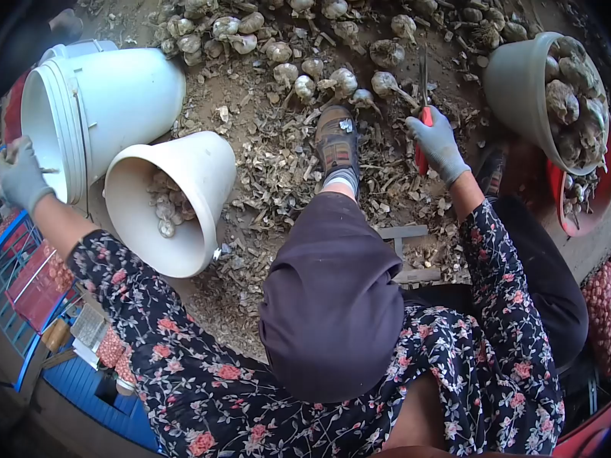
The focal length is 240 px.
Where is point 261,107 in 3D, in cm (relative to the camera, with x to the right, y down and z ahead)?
(-9.7, -27.1, 46.8)

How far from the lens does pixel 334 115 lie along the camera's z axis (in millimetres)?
443

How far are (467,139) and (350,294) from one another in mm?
505

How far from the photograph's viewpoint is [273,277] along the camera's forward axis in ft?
0.661

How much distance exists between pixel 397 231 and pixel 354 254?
45.7cm

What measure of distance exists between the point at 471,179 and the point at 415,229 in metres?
0.321

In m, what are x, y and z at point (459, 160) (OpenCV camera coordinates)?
(0.228, -0.103, 0.283)

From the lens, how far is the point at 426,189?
52.7cm

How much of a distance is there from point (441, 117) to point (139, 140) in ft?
2.048

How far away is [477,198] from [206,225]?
438 mm

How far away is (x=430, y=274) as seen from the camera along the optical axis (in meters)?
0.450

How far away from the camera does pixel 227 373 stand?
0.654 ft

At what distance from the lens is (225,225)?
2.376 ft

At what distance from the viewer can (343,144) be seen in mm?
455

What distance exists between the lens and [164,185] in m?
0.508

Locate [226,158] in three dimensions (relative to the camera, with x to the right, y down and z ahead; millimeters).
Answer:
(-190, -172, 530)

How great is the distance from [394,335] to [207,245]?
0.363 m

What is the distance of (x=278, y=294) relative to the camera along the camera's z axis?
0.175m
